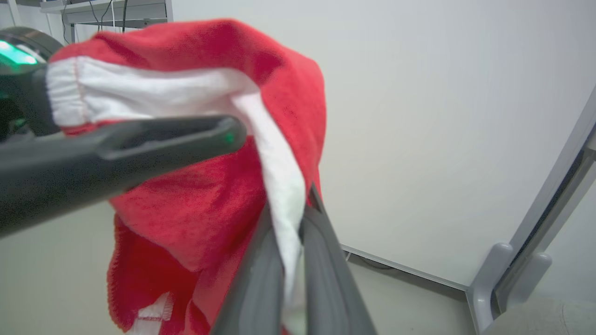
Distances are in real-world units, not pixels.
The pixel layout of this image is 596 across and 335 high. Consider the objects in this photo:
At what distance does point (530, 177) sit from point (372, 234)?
376 mm

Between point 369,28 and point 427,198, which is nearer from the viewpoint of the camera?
point 369,28

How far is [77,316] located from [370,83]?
2.947ft

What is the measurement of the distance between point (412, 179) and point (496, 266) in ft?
0.99

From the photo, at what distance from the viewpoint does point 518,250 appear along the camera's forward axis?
1.679 ft

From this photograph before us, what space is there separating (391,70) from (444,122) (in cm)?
15.9

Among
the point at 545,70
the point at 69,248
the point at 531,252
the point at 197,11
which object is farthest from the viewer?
the point at 69,248

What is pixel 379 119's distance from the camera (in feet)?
1.73

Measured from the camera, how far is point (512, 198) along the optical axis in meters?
0.47

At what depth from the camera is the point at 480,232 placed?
1.734 feet

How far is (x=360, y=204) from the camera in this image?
0.63 meters

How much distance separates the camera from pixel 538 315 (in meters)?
0.29

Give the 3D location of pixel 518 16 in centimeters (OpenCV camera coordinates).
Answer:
(38.6, -26.0, 36.7)

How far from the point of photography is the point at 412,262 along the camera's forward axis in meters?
0.64

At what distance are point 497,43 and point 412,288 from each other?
654mm

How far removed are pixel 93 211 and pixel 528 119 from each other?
135.5 cm

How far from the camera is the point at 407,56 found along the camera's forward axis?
1.509 feet

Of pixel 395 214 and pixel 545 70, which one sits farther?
pixel 395 214

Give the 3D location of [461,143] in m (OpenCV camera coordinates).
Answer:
(0.354, -0.048, 0.478)

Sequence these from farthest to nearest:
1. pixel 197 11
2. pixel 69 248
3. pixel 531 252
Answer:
pixel 69 248 > pixel 197 11 > pixel 531 252

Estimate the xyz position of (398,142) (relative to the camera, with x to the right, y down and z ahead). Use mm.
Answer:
(240, -55, 530)

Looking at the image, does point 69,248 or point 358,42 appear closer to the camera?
point 358,42

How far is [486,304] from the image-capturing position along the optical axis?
1.804 feet
